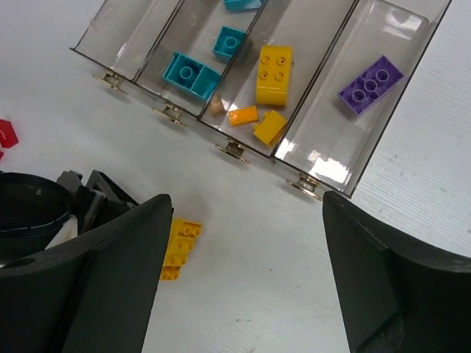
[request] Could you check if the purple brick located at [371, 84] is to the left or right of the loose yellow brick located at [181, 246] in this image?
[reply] right
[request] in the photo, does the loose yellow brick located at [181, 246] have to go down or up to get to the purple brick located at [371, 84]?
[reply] up
